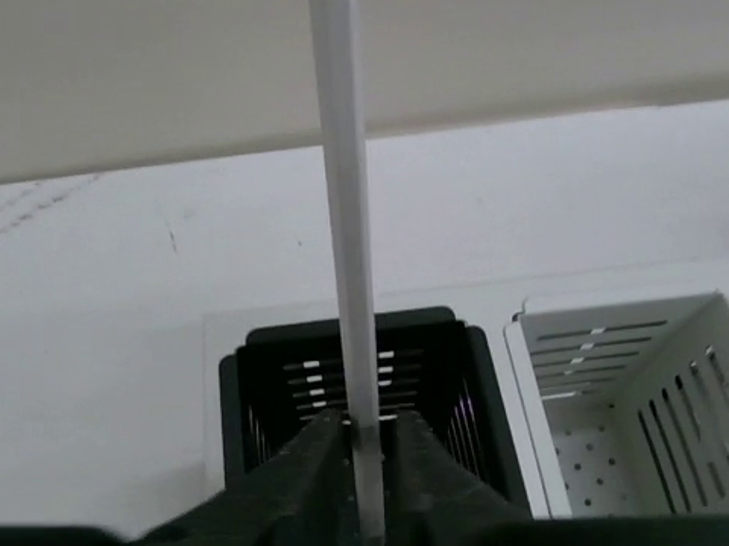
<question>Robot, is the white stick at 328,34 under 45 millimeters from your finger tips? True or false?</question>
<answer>False</answer>
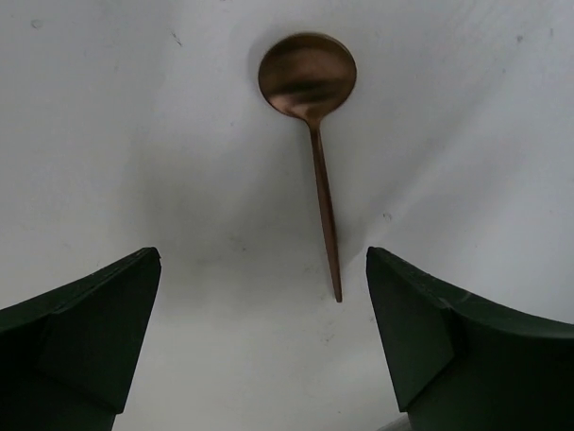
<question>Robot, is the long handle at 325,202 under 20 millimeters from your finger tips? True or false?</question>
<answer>False</answer>
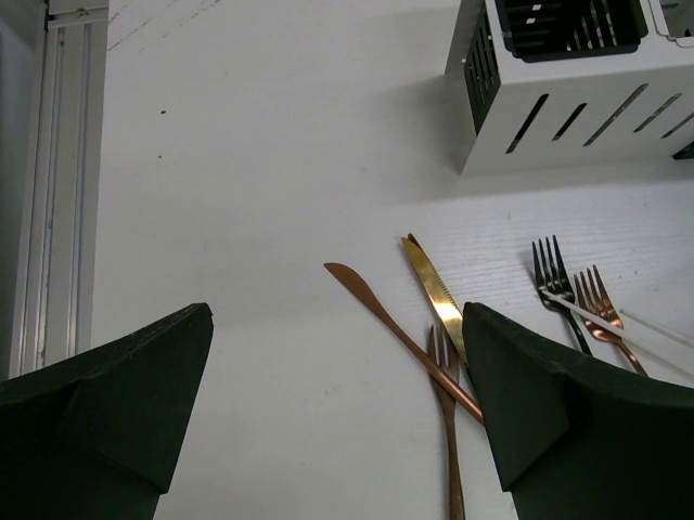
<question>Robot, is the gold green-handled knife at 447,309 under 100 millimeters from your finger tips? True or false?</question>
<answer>False</answer>
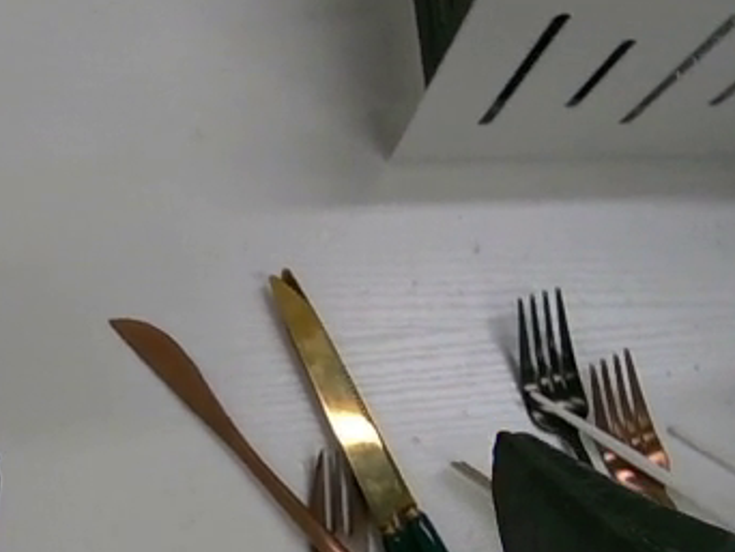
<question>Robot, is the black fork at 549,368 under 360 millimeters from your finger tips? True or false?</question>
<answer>True</answer>
